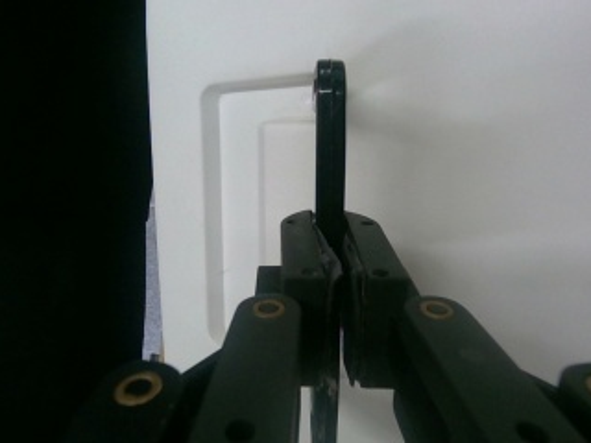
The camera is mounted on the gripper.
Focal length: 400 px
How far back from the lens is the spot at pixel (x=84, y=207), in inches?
40.3
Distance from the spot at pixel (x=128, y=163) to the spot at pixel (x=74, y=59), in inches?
10.7
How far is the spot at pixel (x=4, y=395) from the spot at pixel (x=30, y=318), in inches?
7.0
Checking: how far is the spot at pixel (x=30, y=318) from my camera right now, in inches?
38.1
